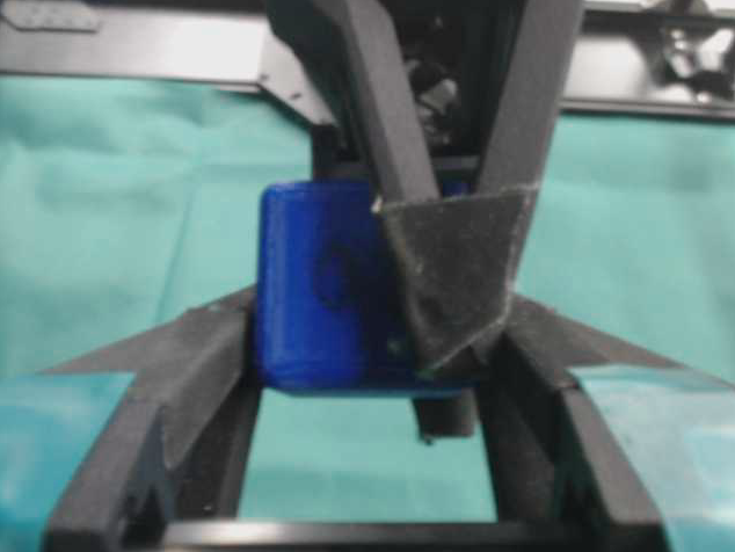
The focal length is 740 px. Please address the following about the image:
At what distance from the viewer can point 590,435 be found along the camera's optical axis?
9.5 cm

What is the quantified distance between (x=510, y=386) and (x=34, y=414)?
77 mm

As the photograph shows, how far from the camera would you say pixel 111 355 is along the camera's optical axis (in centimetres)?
10.8

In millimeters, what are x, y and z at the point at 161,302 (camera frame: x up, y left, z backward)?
(-18, 143, -510)

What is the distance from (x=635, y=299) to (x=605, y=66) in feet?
0.943

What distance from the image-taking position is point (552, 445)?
0.109m

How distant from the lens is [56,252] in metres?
0.533

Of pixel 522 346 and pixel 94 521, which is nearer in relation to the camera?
pixel 94 521

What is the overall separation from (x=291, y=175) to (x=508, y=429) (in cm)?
47.7

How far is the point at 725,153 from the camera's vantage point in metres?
0.636

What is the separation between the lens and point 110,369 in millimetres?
101

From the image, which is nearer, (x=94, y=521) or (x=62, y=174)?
(x=94, y=521)

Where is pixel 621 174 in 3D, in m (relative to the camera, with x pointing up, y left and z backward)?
(0.084, -0.211, -0.614)

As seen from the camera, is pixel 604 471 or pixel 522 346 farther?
pixel 522 346

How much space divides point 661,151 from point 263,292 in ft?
1.855

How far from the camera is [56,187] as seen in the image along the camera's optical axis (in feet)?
1.884

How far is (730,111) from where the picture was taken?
661 millimetres
